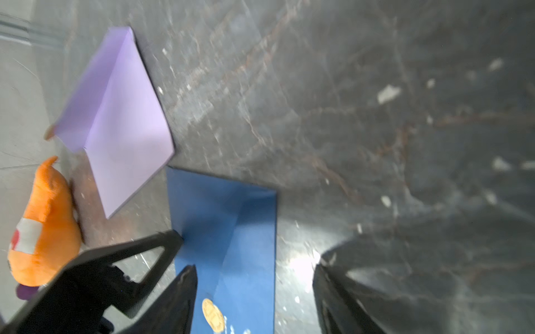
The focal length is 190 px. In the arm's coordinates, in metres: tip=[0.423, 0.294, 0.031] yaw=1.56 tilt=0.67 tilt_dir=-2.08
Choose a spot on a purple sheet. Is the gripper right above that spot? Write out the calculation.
Purple sheet: at (112, 122)
Going straight down, the gripper lands at: (276, 256)
Error right in the image ~ -0.211 m
Error up in the image ~ 0.078 m
Image right, in the arm's axes = (cos(yaw), sin(yaw)) = (cos(1.56), sin(1.56)) = (0.011, 1.000)
Image up, in the arm's axes = (-sin(yaw), cos(yaw)) = (-1.000, 0.011)
Move = error right * image right + error up * image up = -0.211 * (0.011, 1.000) + 0.078 * (-1.000, 0.011) = (-0.080, -0.210) m
New position = tip + move = (0.423, 0.294) + (-0.080, -0.210) = (0.343, 0.084) m
Length of the move = sqrt((-0.080)**2 + (-0.210)**2) = 0.225 m
Lined up (within 0.02 m)? 0.225 >= 0.02, so no
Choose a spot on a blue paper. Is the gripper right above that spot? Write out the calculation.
Blue paper: at (223, 212)
Going straight down, the gripper lands at: (276, 256)
Error right in the image ~ -0.042 m
Error up in the image ~ 0.016 m
Image right, in the arm's axes = (cos(yaw), sin(yaw)) = (cos(1.56), sin(1.56)) = (0.011, 1.000)
Image up, in the arm's axes = (-sin(yaw), cos(yaw)) = (-1.000, 0.011)
Move = error right * image right + error up * image up = -0.042 * (0.011, 1.000) + 0.016 * (-1.000, 0.011) = (-0.016, -0.042) m
New position = tip + move = (0.423, 0.294) + (-0.016, -0.042) = (0.407, 0.252) m
Length of the move = sqrt((-0.016)**2 + (-0.042)**2) = 0.045 m
Lined up (within 0.02 m)? 0.045 >= 0.02, so no
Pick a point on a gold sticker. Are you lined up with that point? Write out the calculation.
Gold sticker: at (212, 313)
Going straight down, the gripper lands at: (276, 256)
Error right in the image ~ -0.061 m
Error up in the image ~ -0.073 m
Image right, in the arm's axes = (cos(yaw), sin(yaw)) = (cos(1.56), sin(1.56)) = (0.011, 1.000)
Image up, in the arm's axes = (-sin(yaw), cos(yaw)) = (-1.000, 0.011)
Move = error right * image right + error up * image up = -0.061 * (0.011, 1.000) + (-0.073) * (-1.000, 0.011) = (0.072, -0.062) m
New position = tip + move = (0.423, 0.294) + (0.072, -0.062) = (0.495, 0.232) m
Length of the move = sqrt(0.072**2 + (-0.062)**2) = 0.095 m
Lined up (within 0.02 m)? 0.095 >= 0.02, so no
